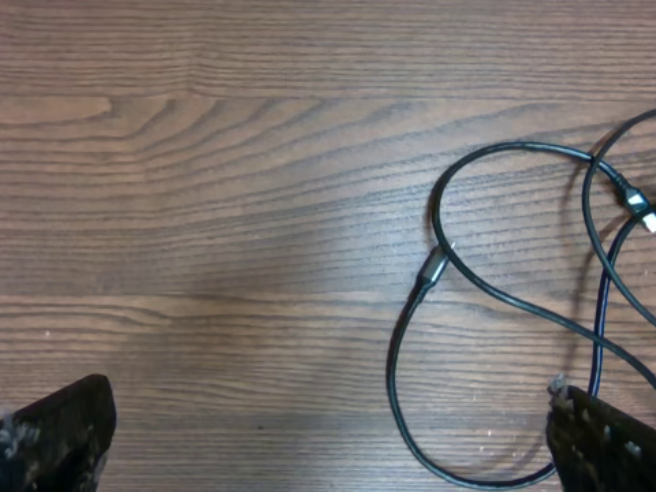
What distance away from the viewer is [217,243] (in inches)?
10.91

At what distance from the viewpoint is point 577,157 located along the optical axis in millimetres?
276

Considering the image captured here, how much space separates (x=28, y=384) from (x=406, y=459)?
0.24 metres

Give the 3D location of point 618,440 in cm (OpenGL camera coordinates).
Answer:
(4.9, -3.3, -7.3)

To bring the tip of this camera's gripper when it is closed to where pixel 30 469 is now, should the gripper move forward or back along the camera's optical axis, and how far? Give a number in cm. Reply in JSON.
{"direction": "back", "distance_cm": 2.5}

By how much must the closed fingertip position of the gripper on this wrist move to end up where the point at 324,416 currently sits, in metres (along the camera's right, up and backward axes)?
(-0.003, -0.069, -0.174)

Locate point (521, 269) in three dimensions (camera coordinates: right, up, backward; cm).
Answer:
(12.1, -1.5, -27.3)

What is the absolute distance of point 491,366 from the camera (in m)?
0.27

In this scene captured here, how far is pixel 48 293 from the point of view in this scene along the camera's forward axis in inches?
10.89

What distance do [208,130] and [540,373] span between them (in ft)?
0.84

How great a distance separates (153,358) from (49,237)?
100 millimetres

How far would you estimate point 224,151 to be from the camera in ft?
0.92

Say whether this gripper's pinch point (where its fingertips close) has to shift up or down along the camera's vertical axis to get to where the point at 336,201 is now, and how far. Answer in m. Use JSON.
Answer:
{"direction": "up", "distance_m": 0.062}

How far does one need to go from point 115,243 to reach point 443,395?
0.22m

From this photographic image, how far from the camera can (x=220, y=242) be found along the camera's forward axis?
0.909 feet

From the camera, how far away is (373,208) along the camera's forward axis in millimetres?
277

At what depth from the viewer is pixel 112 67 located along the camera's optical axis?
28.6 centimetres

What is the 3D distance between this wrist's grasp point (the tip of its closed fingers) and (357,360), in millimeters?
180

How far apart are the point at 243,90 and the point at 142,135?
0.07 meters

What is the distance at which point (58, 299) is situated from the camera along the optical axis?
27.6 centimetres

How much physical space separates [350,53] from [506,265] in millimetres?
167

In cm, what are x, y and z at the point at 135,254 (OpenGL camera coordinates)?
(-11.9, -0.6, -27.7)
